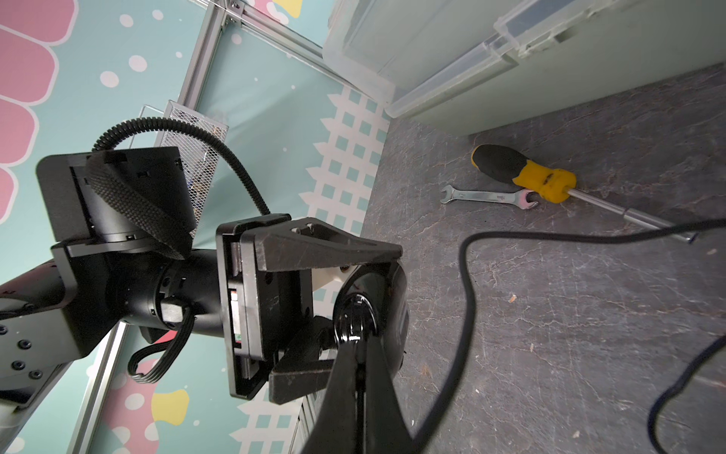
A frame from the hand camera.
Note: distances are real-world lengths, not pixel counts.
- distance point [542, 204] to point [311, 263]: 223 mm
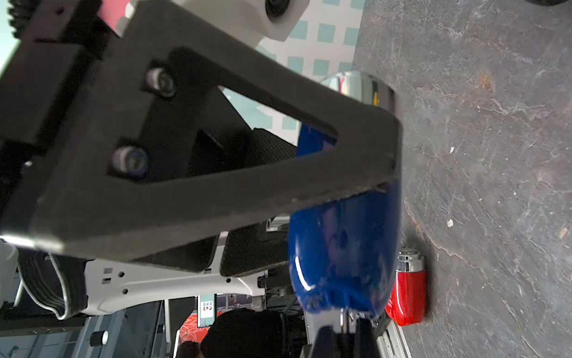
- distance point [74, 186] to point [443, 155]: 266 mm
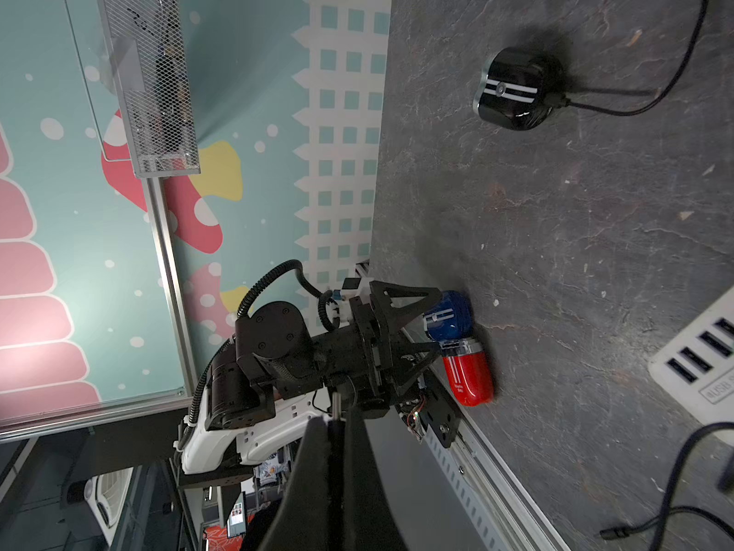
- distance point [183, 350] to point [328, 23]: 692 mm
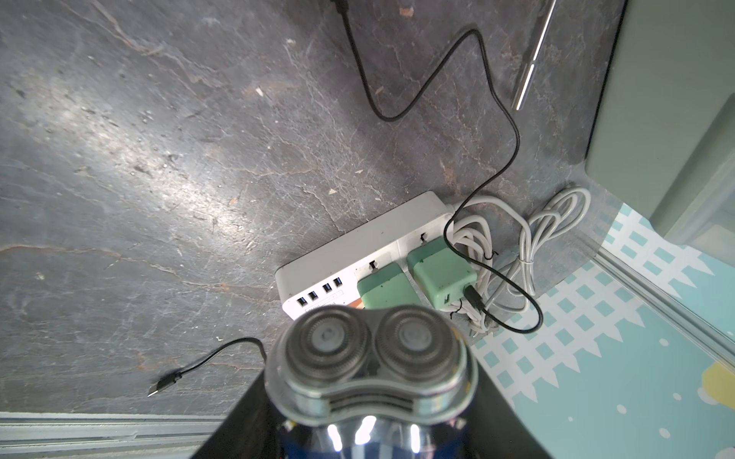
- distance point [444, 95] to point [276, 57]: 114 mm
